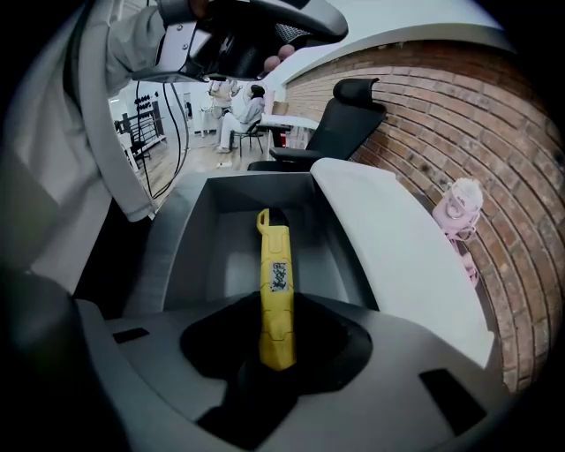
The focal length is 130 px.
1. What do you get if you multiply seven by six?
Forty-two
2. Would you say the spot at (363, 157) is behind the spot at (287, 206), depth-wise, from the camera's view? (Y/N)
Y.
3. Who's closer to the camera, the spot at (279, 200) or the point at pixel (275, 301)?
The point at pixel (275, 301).
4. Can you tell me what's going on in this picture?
A fisheye view from a gripper shows a yellow object held over an open grey box, with a white table, a black office chair, a curved brick wall and people in the background.
5. Checking: how far is the spot at (363, 157) from the point at pixel (275, 301)?
92.5 cm.
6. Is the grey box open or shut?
Open
7. Please report the distance between the lens and the spot at (226, 153).
214.2 cm.
